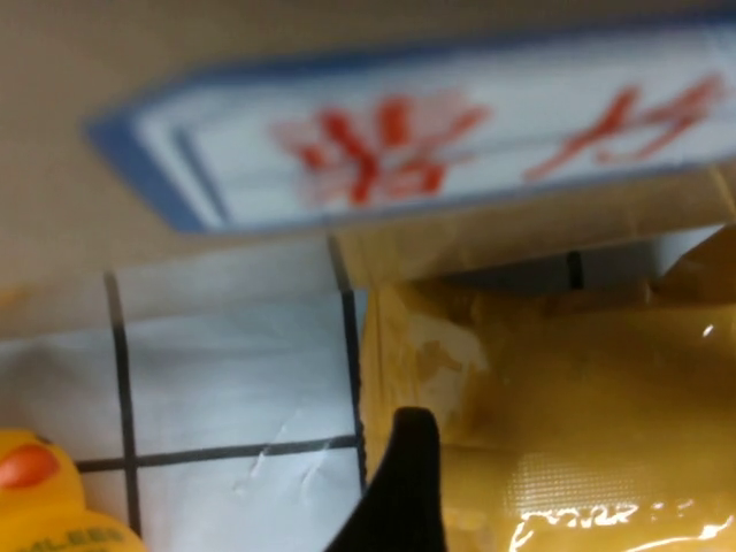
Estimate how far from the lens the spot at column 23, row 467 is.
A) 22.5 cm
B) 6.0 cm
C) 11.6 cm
C
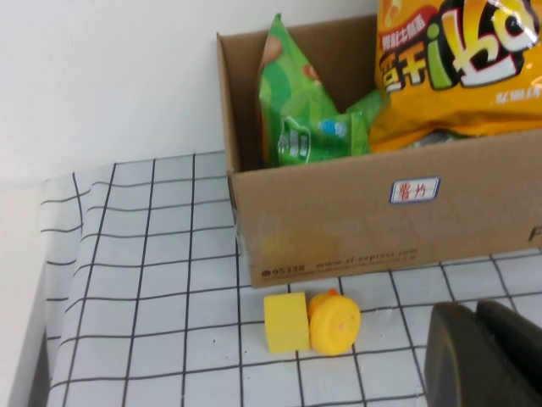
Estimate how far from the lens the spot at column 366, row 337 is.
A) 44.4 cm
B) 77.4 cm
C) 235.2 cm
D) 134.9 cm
A
